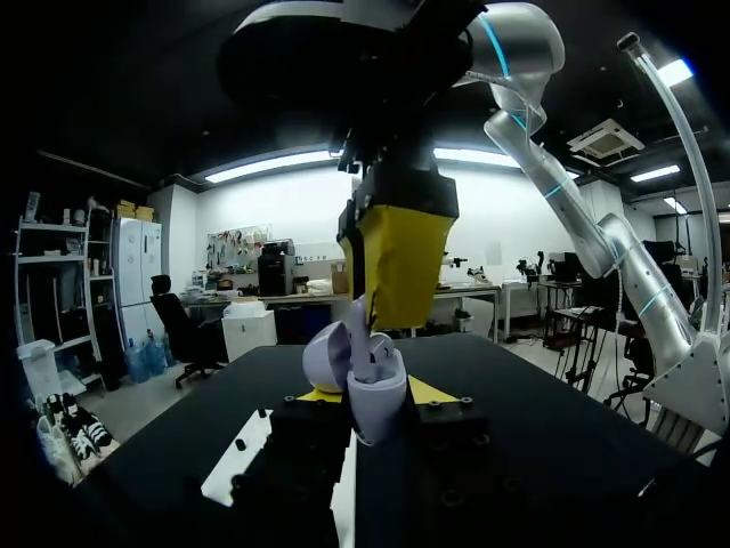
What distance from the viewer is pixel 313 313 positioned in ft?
8.948

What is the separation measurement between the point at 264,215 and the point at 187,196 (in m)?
1.559

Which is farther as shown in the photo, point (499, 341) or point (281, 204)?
point (281, 204)

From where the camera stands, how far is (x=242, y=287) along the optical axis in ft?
9.701

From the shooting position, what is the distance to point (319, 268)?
2.956 metres

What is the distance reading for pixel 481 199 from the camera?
3.116 m

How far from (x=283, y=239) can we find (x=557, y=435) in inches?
131.66

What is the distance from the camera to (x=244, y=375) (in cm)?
44.8

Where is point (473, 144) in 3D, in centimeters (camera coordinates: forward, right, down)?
(264.2, 123.2, -191.3)

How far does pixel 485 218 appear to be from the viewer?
3113mm

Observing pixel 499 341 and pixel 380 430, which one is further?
pixel 499 341

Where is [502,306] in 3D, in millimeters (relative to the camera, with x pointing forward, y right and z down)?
(2933, 1613, 254)

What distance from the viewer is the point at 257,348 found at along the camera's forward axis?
644 mm

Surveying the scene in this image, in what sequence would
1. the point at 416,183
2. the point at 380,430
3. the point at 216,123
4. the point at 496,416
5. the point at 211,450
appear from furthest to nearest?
1. the point at 216,123
2. the point at 496,416
3. the point at 211,450
4. the point at 380,430
5. the point at 416,183

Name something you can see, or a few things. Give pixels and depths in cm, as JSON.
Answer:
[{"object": "open lavender earbud case", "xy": [376, 400], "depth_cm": 8.5}, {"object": "small pale earbud", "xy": [363, 331], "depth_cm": 8.2}]

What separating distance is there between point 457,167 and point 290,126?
2.447m

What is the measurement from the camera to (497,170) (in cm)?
313.0

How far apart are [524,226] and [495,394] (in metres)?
3.597
